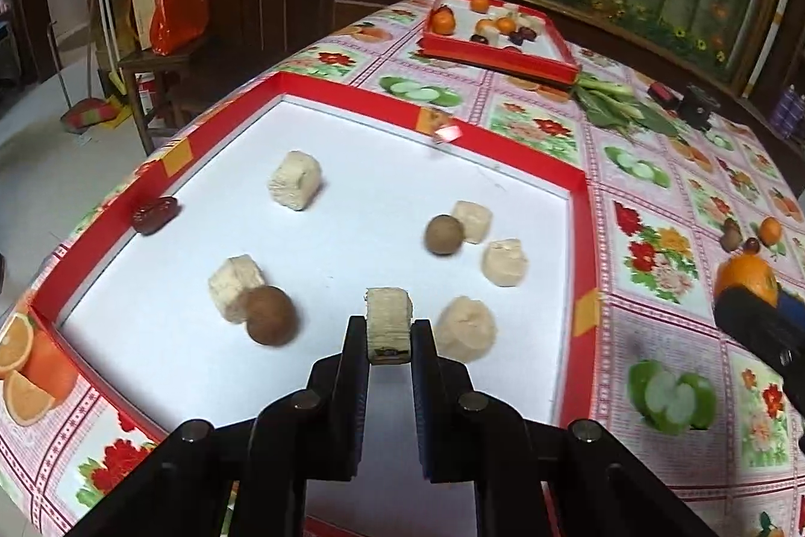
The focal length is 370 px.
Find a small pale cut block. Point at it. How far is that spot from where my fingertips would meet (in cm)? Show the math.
Where the fingertips would meet: at (388, 329), depth ≈ 13.1 cm
Small pale cut block: at (294, 182), depth ≈ 20.0 cm
Forward = object depth - fingertip depth = 20.0 - 13.1 = 6.9 cm
Right of the fingertips ≈ -5.2 cm
Down from the fingertips ≈ -6.3 cm
Distance = √(forward² + right² + down²) = √(6.9² + (-5.2)² + (-6.3)²) = 10.7 cm
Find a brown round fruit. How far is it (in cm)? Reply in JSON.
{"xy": [271, 313], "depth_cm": 15.0}
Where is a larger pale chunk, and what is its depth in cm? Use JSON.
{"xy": [237, 275], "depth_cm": 15.4}
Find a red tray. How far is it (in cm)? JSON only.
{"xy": [458, 49], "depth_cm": 41.1}
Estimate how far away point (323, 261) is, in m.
0.197
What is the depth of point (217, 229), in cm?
20.2
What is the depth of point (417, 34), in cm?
47.9
